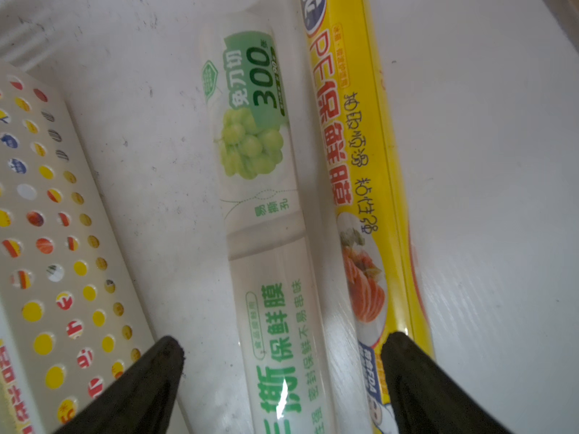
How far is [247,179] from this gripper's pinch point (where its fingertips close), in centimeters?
7.5

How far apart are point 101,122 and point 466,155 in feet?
0.853

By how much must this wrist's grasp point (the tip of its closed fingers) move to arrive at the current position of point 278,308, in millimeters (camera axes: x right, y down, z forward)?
(0, -7, 26)

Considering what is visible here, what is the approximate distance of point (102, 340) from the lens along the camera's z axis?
131 millimetres

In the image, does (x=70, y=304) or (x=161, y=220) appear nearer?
(x=70, y=304)

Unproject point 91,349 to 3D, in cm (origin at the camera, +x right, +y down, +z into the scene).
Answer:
(-10.4, 6.5, 12.2)

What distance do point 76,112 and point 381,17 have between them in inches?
9.17

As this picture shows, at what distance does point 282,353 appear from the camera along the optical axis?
121mm

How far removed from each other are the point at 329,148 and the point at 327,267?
74 millimetres

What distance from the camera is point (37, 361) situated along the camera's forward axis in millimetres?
96

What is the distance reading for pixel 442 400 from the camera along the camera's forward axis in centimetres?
7.0

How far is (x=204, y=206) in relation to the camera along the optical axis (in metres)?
0.172

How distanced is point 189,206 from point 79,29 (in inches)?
6.28

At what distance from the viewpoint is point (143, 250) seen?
17.2 cm

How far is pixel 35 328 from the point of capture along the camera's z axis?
100 mm

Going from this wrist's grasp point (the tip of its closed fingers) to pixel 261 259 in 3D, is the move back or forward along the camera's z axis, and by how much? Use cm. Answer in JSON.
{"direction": "forward", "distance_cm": 2.8}

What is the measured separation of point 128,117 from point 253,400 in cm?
19.6

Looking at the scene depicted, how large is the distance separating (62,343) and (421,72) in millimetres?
252

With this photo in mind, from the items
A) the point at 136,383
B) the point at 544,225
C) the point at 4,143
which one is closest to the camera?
the point at 136,383

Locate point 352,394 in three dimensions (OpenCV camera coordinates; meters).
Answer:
(0.041, 0.110, 0.166)

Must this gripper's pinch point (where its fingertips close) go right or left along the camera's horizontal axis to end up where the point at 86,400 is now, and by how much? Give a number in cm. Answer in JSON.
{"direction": "left", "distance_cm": 9.1}

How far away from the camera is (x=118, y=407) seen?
6.5 centimetres

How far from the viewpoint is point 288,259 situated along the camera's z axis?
12.6cm

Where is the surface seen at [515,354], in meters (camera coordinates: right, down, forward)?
(0.140, 0.080, 0.162)

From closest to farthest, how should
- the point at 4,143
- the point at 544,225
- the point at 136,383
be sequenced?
the point at 136,383 < the point at 4,143 < the point at 544,225

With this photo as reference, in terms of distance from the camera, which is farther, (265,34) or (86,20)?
(86,20)

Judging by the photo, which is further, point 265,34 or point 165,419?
point 265,34
